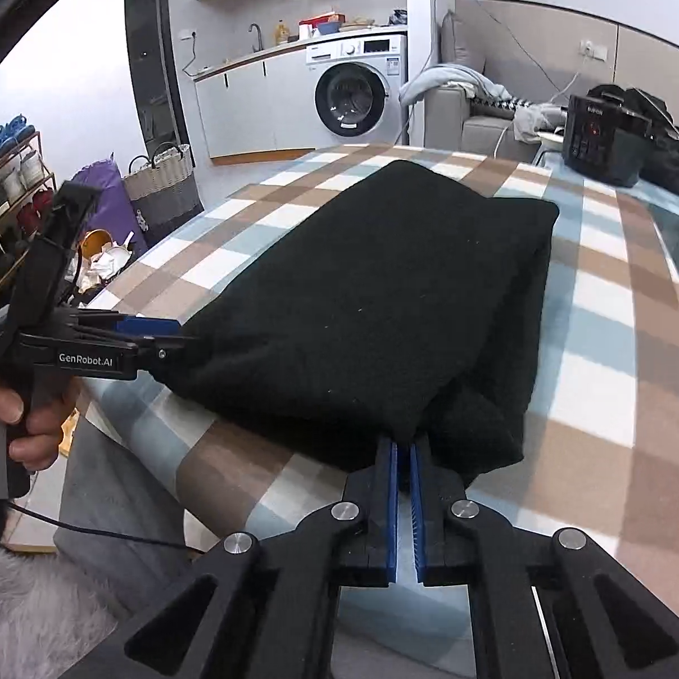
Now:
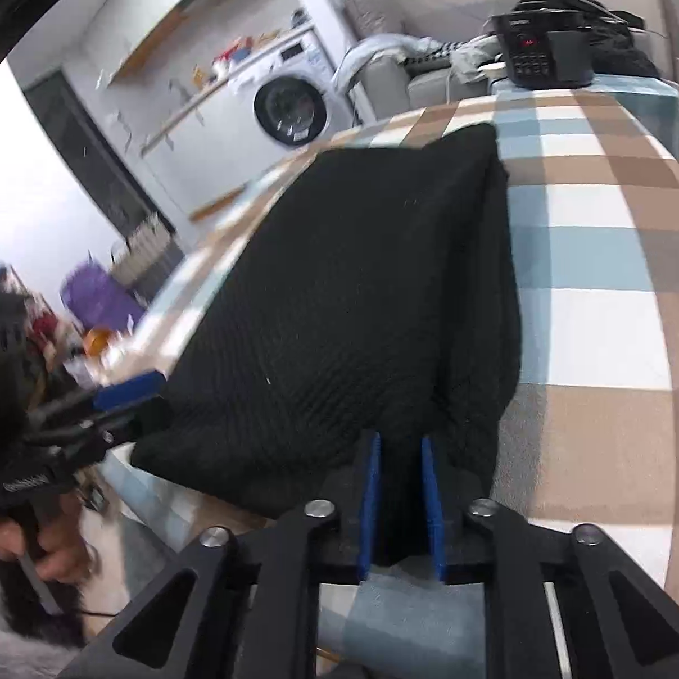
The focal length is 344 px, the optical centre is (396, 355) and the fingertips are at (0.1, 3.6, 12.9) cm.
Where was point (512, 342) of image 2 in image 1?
[532, 377]
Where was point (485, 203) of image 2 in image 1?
[534, 271]
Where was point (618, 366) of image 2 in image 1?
[599, 419]
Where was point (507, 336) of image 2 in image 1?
[530, 372]
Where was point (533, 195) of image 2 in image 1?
[566, 274]
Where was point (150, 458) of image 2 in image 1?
[176, 380]
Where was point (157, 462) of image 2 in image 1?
[182, 385]
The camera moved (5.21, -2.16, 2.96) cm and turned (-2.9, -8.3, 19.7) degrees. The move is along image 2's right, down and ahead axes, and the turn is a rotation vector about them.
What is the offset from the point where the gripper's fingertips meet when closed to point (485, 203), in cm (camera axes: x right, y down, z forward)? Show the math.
Match in image 1: (534, 271)
Lens distortion: large, but it mostly cancels out here
With the camera's turn undone = (534, 271) rotated by (2.9, 8.3, -19.7) degrees = (554, 192)
Parallax in x = 554 - 485 = 69 px
Pixels from centre = 554 - 396 = 158 px
Depth = (focal length * move right - pixels from centre * move ahead) / parallax = (344 * 5.21 - 158 * 2.96) / 69 = (1792.24 - 467.68) / 69 = 1324.56 / 69 = 19.2 cm
Right of the camera ≈ 5.5 cm
Down from the camera ≈ -9.4 cm
Offset = (right, down, depth) - fingertips = (5.5, -9.4, 19.2) - (0.1, 3.6, 12.9) = (5.4, -13.0, 6.3) cm
Would closing now pinch that exact spot? no
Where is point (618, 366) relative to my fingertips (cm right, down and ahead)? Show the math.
Match in image 1: (599, 419)
Lens distortion: too large to triangulate
Depth ≈ 12.7 cm
Right of the camera ≈ 9.7 cm
Down from the camera ≈ 0.5 cm
Offset = (right, down, depth) - fingertips = (9.7, 0.5, 12.7) - (0.1, 3.6, 12.9) = (9.6, -3.1, -0.2) cm
Would closing now pinch that exact spot? no
